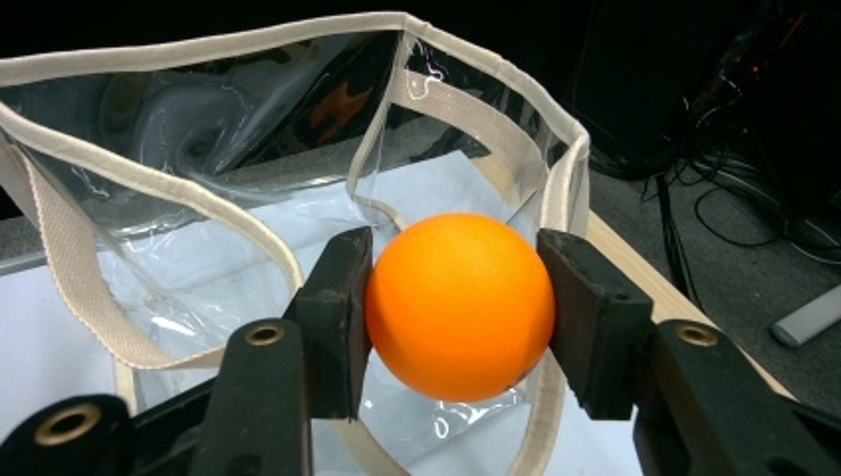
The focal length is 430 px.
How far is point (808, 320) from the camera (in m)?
1.13
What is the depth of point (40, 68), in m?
0.18
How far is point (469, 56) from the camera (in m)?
0.27
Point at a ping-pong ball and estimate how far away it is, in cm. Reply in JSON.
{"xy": [459, 296], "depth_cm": 8.2}
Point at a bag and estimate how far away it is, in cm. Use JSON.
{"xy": [199, 153], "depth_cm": 26.6}
